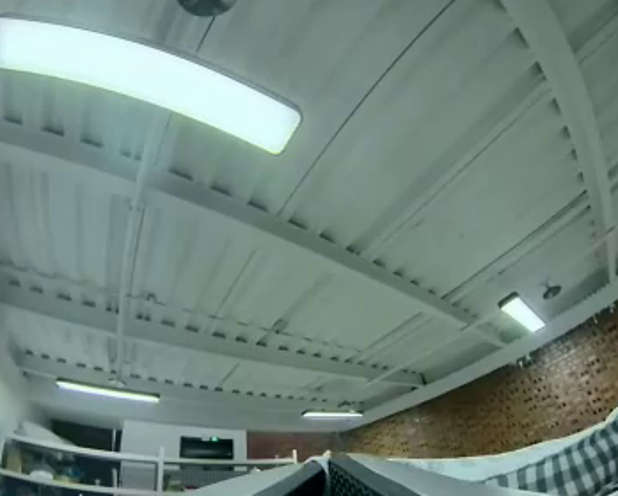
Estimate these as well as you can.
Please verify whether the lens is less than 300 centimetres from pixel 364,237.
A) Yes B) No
A

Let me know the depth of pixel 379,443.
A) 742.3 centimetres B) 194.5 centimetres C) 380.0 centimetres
C

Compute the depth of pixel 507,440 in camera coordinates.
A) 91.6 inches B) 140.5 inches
A

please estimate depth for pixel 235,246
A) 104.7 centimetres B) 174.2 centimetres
B

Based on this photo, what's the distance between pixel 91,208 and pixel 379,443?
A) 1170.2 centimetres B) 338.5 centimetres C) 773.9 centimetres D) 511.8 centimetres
D

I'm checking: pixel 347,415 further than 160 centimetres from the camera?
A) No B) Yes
B

